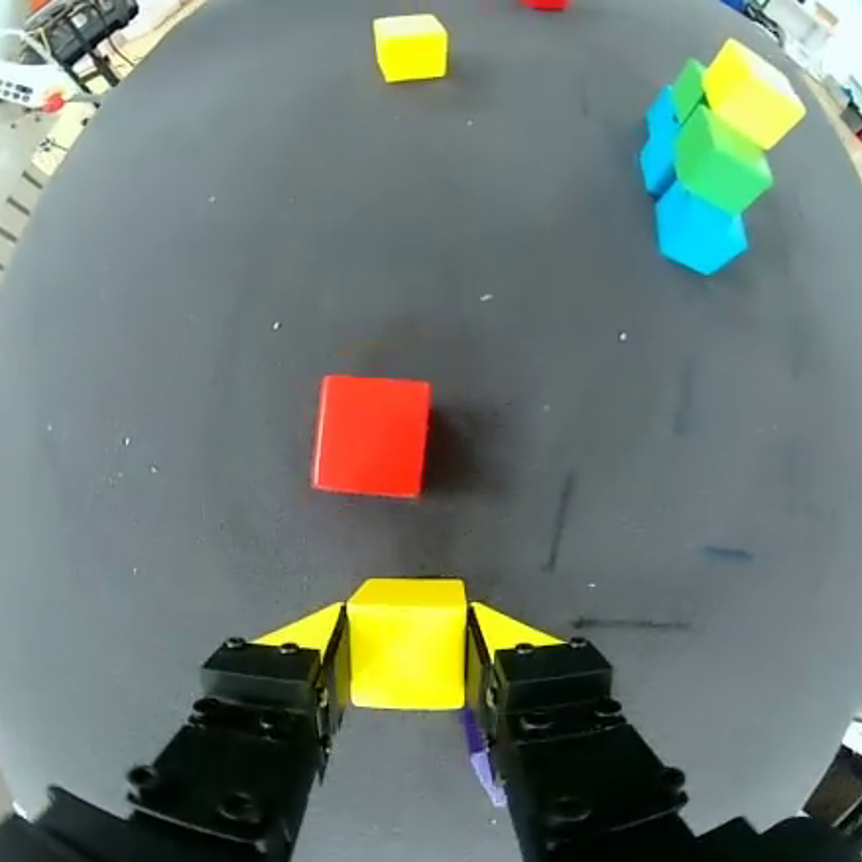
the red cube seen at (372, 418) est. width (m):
0.029
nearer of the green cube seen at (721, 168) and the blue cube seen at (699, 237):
green cube
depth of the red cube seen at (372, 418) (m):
0.110
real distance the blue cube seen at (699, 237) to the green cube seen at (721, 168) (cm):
3.5
